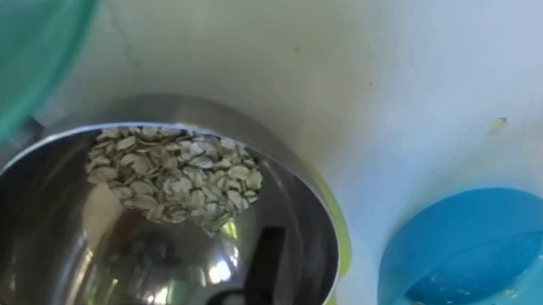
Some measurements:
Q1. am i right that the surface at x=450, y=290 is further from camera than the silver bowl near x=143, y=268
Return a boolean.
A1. True

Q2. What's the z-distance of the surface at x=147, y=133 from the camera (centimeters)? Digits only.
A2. 22.9

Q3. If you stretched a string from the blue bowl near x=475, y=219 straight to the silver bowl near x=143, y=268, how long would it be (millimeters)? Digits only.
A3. 151

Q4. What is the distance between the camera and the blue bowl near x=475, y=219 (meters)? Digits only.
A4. 0.237

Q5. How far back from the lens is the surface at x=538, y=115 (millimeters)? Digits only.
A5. 241

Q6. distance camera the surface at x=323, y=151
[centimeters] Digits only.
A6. 24.4

